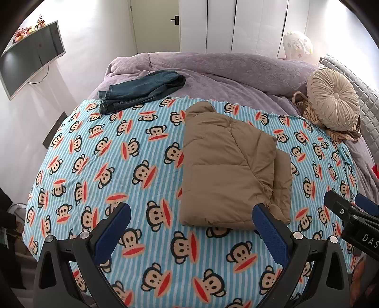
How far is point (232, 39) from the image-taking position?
1.500 m

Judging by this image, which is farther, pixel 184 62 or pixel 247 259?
pixel 184 62

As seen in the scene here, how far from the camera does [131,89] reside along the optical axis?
625 mm

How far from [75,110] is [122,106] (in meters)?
0.323

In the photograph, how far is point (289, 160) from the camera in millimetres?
350

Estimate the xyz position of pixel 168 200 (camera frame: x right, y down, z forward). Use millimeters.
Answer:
(-57, 105, 374)

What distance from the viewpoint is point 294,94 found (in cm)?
61.9

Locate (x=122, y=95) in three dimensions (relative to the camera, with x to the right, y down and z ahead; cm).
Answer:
(-31.6, -30.9, 57.9)

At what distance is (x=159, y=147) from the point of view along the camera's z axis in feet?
1.517

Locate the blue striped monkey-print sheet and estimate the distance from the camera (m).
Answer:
(118,166), 0.423 m

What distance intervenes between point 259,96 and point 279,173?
55.5 cm

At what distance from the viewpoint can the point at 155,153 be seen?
451 millimetres

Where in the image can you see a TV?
(30, 57)

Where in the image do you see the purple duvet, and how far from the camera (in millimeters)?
[225,68], 710 millimeters

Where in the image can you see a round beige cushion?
(332, 106)

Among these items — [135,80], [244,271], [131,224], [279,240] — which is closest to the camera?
[279,240]

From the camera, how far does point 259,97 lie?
68.6cm

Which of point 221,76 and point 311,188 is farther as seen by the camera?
point 221,76

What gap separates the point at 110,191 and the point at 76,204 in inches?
5.49

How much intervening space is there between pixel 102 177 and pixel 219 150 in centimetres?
36.4

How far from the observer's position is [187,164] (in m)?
0.341

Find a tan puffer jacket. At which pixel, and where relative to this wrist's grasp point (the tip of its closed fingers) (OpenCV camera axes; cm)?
(227, 166), offset (8.2, -2.4, 17.9)
